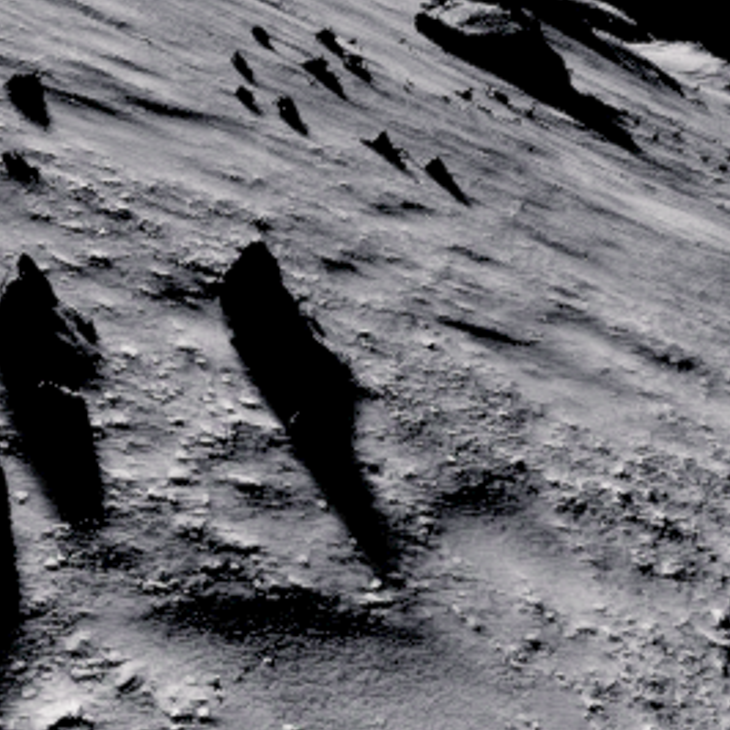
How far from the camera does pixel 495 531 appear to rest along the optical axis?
14.8 ft

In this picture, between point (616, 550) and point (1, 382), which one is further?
point (616, 550)

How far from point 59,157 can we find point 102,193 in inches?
20.5

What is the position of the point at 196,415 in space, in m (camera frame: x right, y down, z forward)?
(-0.80, 0.24, 4.31)

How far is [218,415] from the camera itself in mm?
4382

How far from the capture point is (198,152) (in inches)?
310

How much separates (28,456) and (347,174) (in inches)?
252

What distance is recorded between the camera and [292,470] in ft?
13.9

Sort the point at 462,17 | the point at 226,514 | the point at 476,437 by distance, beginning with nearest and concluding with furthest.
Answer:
1. the point at 226,514
2. the point at 476,437
3. the point at 462,17

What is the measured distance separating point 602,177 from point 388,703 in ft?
55.1

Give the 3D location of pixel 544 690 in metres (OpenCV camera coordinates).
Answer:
(0.76, 1.35, 3.61)

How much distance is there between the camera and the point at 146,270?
5.44 metres

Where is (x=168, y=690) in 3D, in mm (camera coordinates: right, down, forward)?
(-626, 1049, 2881)

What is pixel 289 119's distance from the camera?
10342 millimetres

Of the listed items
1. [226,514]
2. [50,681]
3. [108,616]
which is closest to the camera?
[50,681]

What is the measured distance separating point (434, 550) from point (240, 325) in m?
1.79

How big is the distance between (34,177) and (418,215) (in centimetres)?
428

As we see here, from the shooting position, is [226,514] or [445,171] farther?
[445,171]

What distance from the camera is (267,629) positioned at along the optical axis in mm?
3283

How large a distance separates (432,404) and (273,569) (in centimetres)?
214

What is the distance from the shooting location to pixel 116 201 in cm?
616

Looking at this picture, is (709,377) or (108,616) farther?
(709,377)

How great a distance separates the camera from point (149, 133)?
7.76m
